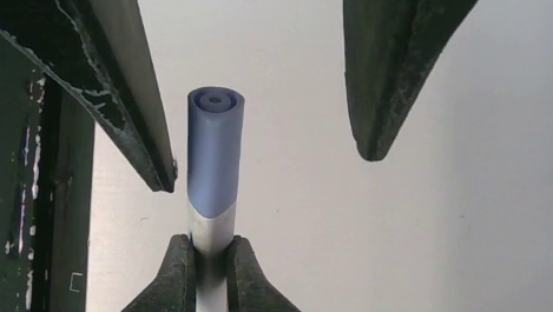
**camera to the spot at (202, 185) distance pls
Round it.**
5 inches

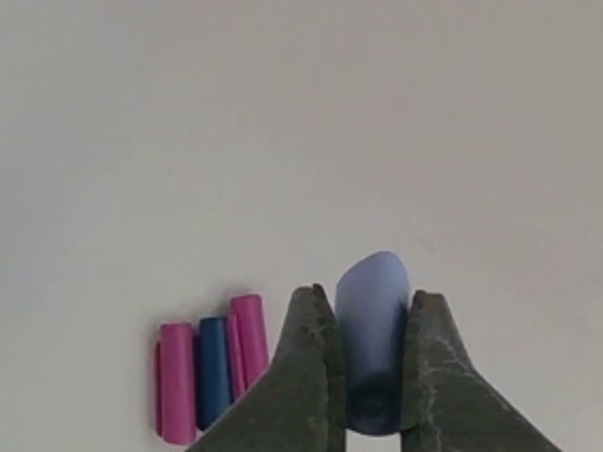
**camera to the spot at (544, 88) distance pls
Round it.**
13 inches

